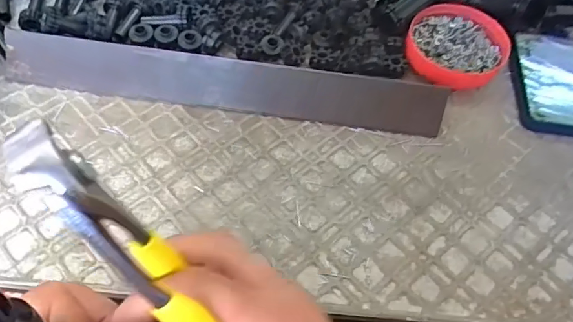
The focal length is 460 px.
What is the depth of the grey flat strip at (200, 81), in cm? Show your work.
Opposite edges: (7, 54), (443, 112)
Real size ≈ 32.4 cm
Apparent size = √((443 - 7)² + (112 - 54)²) = 440 px
Distance from the camera = focal length · real size / apparent size = 460 · 32.4 / 440 = 33.9 cm
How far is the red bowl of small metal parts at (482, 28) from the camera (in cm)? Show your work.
Opposite edges: (404, 47), (511, 47)
Real size ≈ 8.8 cm
Apparent size = 511 - 404 = 107 px
Distance from the camera = focal length · real size / apparent size = 460 · 8.8 / 107 = 37.8 cm
